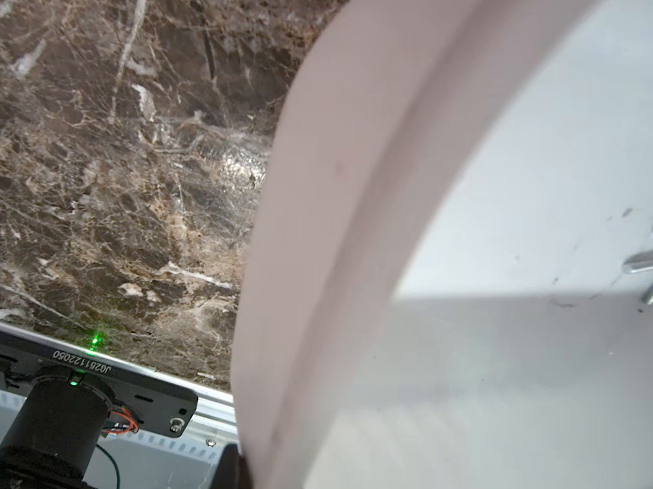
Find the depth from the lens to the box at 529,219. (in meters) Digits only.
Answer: 0.186
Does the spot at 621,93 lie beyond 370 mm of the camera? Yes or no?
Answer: No.
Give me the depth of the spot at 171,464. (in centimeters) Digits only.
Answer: 35.8
